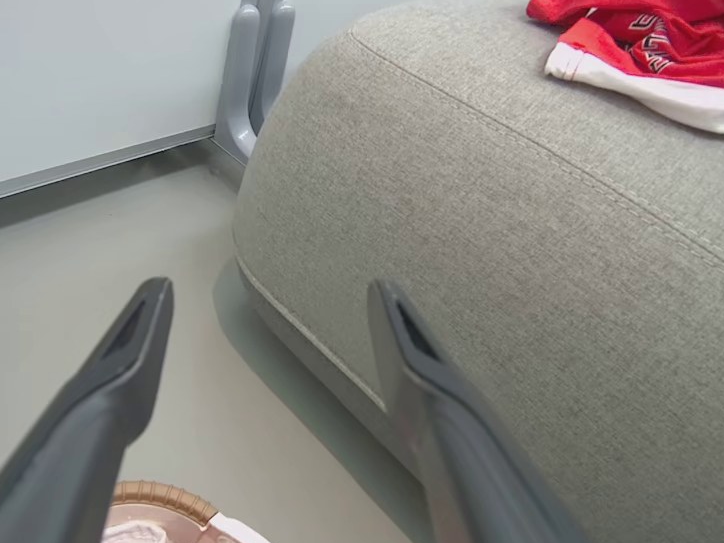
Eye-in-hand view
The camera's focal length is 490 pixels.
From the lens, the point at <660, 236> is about twenty-seven centimetres away.
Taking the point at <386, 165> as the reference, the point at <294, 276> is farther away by seven centimetres.
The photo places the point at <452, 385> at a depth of eight centimetres.
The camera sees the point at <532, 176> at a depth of twenty-nine centimetres.
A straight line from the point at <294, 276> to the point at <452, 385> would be thirty-one centimetres long.
